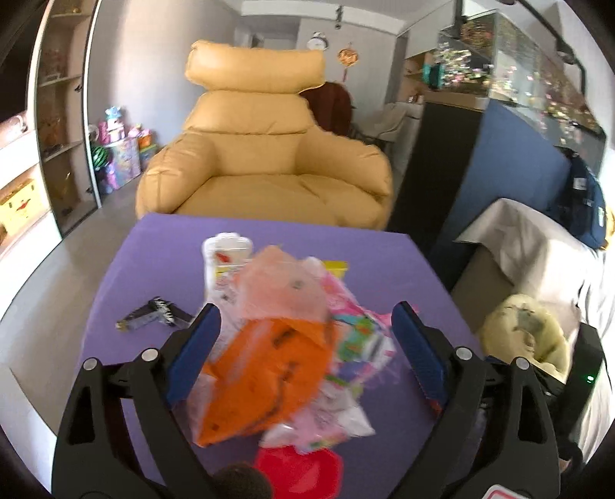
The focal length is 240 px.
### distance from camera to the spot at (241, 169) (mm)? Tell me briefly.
That's 833 millimeters.

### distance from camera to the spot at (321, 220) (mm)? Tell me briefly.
That's 587 millimeters.

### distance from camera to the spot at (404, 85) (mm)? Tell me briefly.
That's 2810 millimeters.

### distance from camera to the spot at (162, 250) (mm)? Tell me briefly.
That's 316 millimeters.

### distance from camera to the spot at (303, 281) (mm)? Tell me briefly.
That's 160 millimeters.

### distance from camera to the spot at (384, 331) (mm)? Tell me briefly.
That's 169 millimeters.

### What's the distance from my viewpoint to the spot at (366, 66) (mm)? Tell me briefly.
It's roughly 3260 millimeters from the lens.

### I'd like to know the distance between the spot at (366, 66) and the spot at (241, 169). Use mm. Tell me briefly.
Close to 4066 millimeters.

